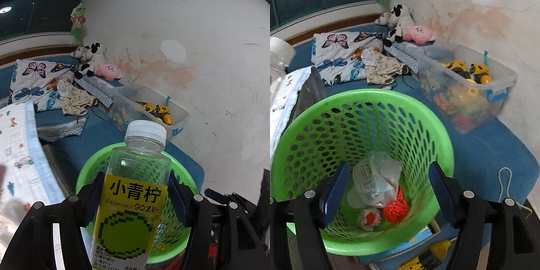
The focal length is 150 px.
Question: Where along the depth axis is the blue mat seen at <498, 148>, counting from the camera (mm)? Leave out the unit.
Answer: 527

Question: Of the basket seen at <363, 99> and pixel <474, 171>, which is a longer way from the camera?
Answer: pixel <474, 171>

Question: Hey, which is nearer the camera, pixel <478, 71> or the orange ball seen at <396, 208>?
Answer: orange ball seen at <396, 208>

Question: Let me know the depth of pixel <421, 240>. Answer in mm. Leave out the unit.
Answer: 299

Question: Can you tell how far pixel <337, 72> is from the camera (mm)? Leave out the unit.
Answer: 942

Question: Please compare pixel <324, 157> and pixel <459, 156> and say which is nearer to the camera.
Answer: pixel <324, 157>

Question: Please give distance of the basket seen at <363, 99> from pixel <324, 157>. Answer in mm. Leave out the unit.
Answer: 154

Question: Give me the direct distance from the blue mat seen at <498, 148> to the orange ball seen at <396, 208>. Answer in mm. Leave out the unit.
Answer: 464

